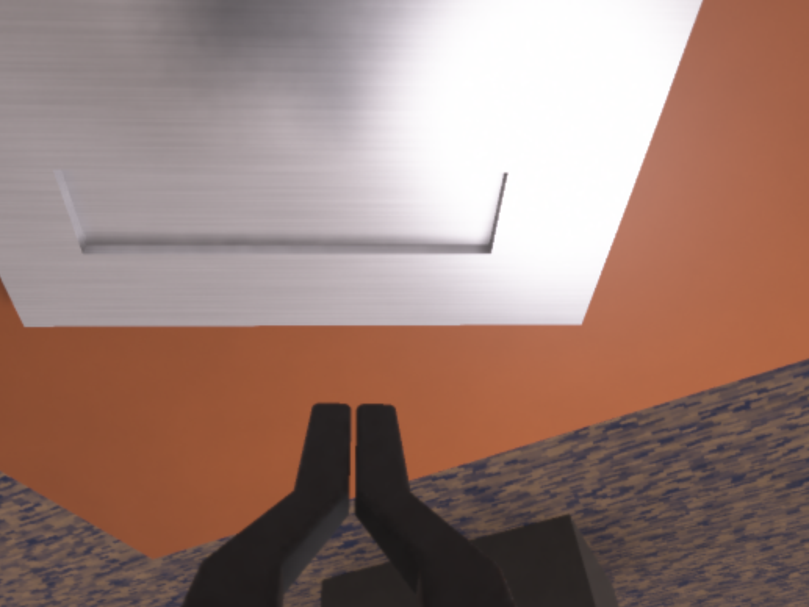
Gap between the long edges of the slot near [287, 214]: 2.8 cm
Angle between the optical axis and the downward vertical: 43°
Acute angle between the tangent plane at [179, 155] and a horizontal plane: 0°
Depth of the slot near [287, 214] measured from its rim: 0.5 cm
